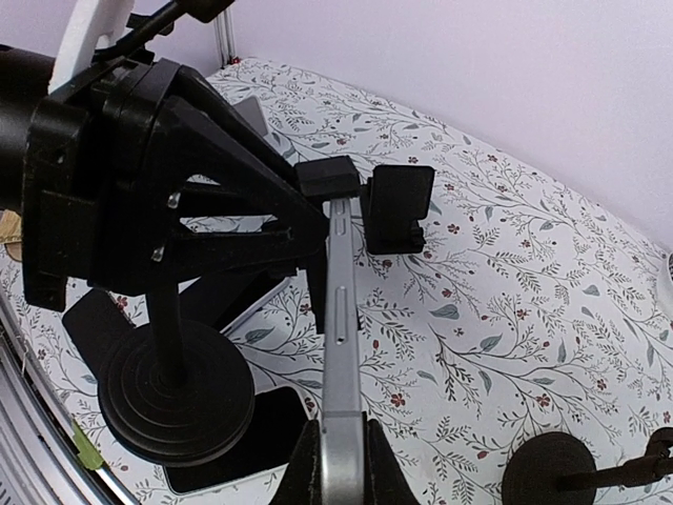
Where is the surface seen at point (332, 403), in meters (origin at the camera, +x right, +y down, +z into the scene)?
(-0.001, 0.032, 0.071)

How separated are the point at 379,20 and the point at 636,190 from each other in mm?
539

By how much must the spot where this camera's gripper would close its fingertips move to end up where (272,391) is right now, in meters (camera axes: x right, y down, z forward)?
(-0.061, 0.078, 0.218)

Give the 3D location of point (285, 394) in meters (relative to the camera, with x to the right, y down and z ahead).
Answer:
(-0.048, 0.132, 0.311)

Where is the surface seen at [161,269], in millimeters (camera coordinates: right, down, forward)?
(-58, 6, 108)

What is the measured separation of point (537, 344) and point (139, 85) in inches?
16.68

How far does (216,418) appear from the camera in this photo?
20.0 centimetres

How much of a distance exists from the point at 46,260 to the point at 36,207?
0.02 meters

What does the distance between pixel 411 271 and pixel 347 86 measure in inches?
17.57

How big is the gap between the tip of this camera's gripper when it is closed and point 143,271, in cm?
8.0

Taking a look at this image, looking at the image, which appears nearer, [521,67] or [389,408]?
[389,408]

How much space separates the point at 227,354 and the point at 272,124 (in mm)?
448

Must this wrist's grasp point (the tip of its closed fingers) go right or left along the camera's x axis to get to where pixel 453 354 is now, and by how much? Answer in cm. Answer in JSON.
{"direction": "right", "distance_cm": 12.0}

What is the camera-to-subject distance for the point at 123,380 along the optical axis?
0.20 metres

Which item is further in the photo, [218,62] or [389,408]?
[218,62]

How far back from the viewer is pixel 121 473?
0.838 ft

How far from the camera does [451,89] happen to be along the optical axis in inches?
22.27

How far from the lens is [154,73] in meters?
0.10

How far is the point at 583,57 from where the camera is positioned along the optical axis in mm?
390

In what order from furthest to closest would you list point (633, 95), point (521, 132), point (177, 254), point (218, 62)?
point (218, 62)
point (521, 132)
point (633, 95)
point (177, 254)

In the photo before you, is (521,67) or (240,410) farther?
(521,67)

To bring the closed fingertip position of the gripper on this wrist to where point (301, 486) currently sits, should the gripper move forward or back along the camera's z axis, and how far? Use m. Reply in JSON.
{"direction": "back", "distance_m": 0.032}

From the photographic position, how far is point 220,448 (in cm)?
18.8

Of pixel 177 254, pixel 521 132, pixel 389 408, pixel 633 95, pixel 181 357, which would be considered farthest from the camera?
pixel 521 132

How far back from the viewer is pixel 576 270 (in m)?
0.42

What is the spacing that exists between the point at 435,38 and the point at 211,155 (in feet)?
1.86

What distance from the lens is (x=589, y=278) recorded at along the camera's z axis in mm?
414
